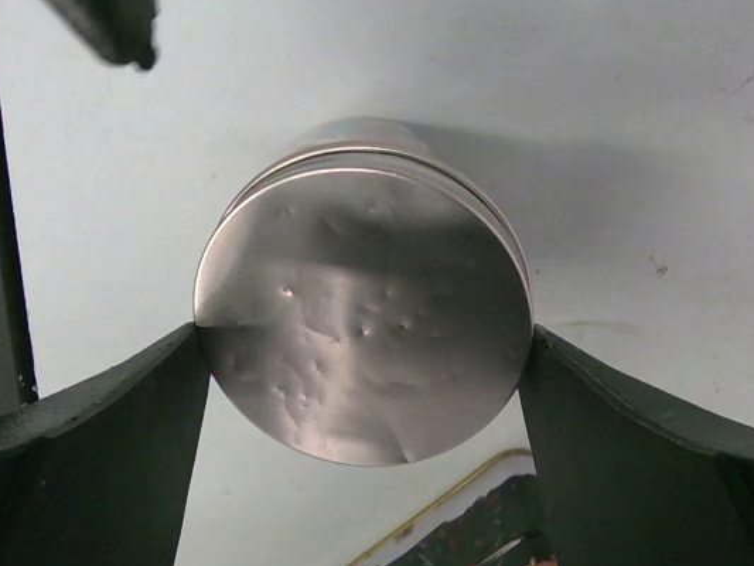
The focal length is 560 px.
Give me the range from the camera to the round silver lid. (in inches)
5.2 in

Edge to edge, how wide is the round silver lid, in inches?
3.2 in

